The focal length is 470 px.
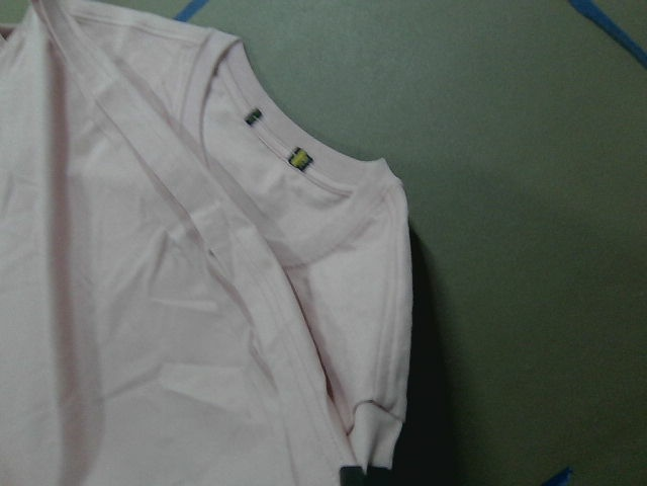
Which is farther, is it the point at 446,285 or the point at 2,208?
the point at 2,208

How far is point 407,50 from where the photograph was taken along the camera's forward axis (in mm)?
302

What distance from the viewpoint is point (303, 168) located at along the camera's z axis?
306mm

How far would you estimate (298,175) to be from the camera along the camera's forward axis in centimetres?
30.5

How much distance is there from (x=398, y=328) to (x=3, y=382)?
30.5 centimetres

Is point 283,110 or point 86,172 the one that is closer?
point 283,110

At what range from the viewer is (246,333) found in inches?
11.82

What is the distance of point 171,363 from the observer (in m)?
0.314

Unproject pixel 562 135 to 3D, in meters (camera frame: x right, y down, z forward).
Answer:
(0.140, -0.063, 0.276)

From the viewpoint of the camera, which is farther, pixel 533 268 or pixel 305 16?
pixel 305 16

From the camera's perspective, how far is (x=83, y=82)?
35.7cm

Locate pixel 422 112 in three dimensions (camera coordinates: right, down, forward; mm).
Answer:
(62, -81, 296)

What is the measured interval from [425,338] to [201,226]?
0.526 ft

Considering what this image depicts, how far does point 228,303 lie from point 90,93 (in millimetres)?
197

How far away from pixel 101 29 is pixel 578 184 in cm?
35.4

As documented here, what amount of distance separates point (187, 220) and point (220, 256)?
0.133 ft

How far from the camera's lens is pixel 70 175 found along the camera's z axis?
35.0cm

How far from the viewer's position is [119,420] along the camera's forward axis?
1.051 feet

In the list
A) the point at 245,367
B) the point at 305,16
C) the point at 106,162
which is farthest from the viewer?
the point at 106,162

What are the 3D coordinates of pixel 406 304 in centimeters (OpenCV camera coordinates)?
(4.0, 3.1, 23.0)

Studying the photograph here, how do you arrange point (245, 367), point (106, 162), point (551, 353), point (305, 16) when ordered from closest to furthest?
1. point (551, 353)
2. point (245, 367)
3. point (305, 16)
4. point (106, 162)

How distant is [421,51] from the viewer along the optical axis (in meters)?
0.300

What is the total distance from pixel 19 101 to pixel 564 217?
405 millimetres
